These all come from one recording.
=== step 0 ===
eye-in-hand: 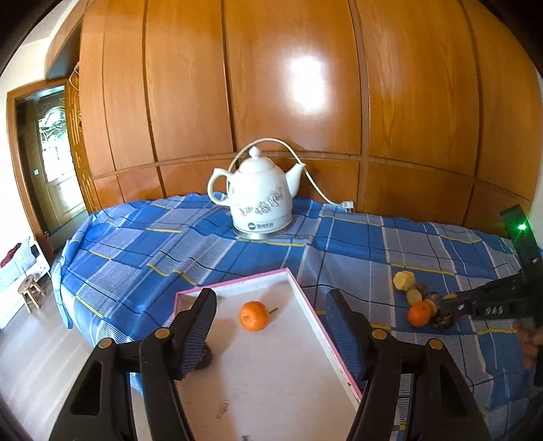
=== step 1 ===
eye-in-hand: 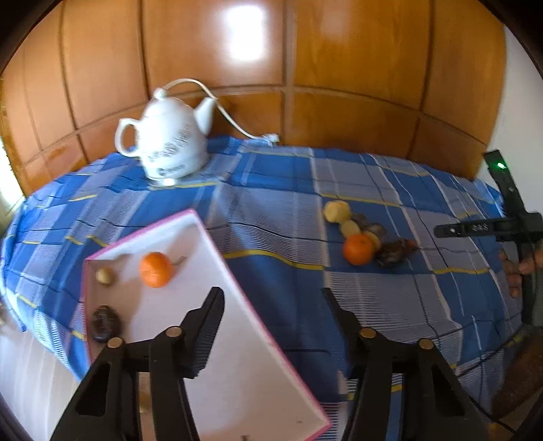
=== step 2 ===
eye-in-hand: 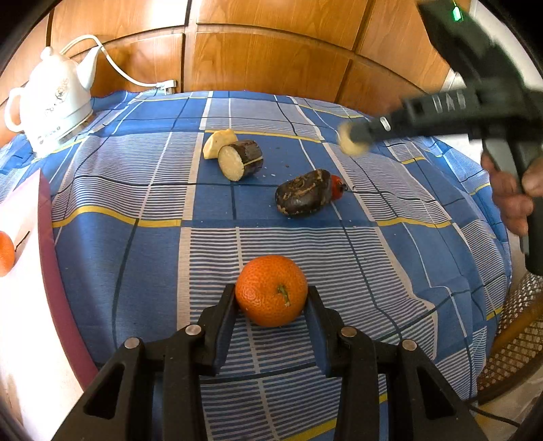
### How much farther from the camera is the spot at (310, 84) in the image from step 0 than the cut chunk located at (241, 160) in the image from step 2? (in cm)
27.1 centimetres

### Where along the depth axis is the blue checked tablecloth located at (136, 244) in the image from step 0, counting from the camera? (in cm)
approximately 50.8 centimetres

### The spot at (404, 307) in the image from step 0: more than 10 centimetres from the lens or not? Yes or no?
yes

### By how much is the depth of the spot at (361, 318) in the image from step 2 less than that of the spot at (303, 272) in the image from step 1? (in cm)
12.1 centimetres

